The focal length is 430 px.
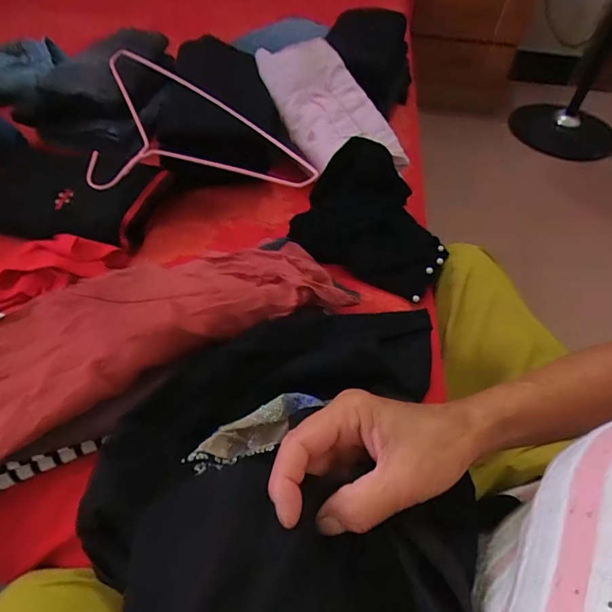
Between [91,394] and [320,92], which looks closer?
[91,394]

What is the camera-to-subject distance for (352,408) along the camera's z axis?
25.5cm

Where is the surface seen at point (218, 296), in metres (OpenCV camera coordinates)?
(-0.090, -0.009, 0.446)

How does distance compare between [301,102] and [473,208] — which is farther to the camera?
[473,208]

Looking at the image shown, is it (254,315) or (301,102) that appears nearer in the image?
(254,315)

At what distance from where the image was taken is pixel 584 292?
1582 mm

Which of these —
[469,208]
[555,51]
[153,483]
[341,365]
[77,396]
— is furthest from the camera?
[555,51]

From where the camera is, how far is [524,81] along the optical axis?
1.853 meters

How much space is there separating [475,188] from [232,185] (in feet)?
3.677

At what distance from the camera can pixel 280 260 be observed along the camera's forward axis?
488 millimetres

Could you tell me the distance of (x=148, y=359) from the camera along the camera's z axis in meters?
0.404

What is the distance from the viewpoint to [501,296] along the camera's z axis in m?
0.524

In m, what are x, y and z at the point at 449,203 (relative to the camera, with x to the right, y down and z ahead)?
(0.499, -0.358, 1.510)

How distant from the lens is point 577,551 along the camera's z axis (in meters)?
0.183

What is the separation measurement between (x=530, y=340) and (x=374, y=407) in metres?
0.323

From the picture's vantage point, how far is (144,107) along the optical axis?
77.5 cm

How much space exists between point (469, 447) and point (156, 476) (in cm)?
24.0

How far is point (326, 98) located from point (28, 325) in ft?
1.792

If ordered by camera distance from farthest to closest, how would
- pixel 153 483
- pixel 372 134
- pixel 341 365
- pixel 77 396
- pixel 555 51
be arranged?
pixel 555 51 > pixel 372 134 > pixel 341 365 > pixel 77 396 > pixel 153 483

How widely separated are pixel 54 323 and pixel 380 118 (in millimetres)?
549

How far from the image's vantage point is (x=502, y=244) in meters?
1.618

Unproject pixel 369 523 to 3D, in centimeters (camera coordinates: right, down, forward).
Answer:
(3.4, 11.7, 23.4)

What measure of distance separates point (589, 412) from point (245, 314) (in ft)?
0.993
